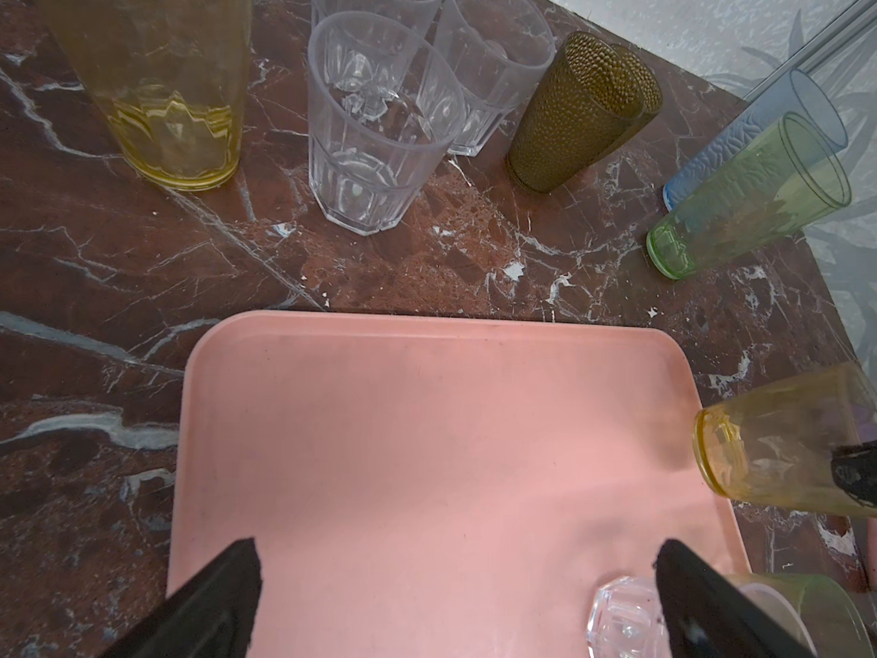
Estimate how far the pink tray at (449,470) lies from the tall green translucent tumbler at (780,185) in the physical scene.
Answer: Just about 32.2 centimeters.
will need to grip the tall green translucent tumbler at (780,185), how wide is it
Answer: About 7.3 centimeters.
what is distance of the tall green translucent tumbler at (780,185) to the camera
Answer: Somewhere near 30.5 centimeters.
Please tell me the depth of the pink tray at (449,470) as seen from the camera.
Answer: 24.4 centimeters or so.
